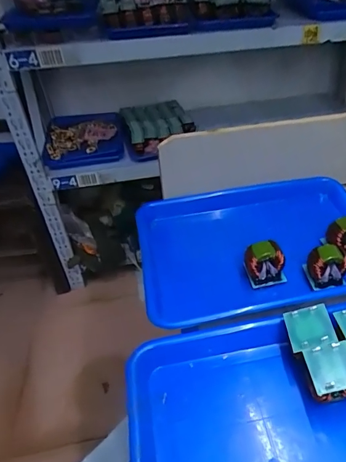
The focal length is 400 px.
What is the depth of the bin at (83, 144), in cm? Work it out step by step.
Edge pixels: (44, 143), (124, 138)
True span ≈ 26.7 cm
Span in pixels = √((124 - 44)² + (143 - 138)²) = 80 px
Distance = focal length · true span / span in pixels = 400 · 26.7 / 80 = 133.5 cm
